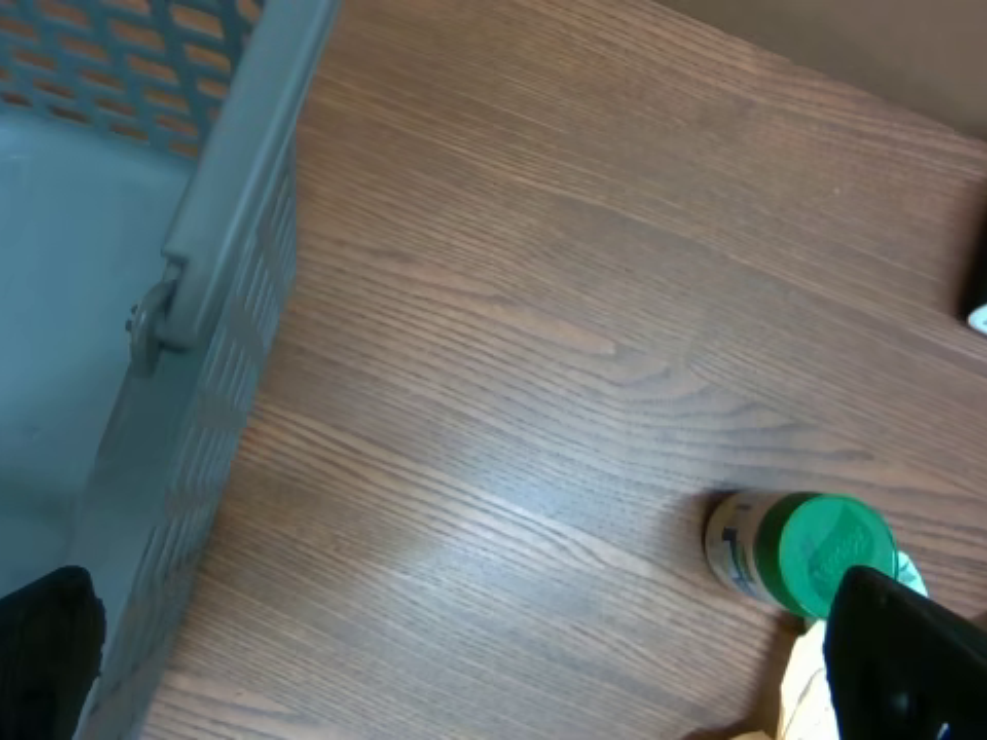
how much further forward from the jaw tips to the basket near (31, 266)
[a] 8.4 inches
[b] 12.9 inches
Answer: [b]
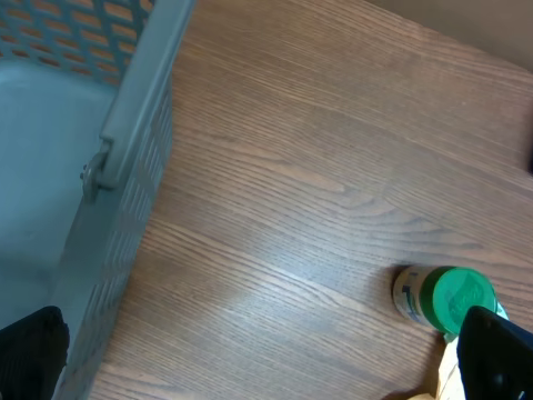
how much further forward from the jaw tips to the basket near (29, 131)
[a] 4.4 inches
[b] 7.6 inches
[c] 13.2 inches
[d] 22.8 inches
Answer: [c]
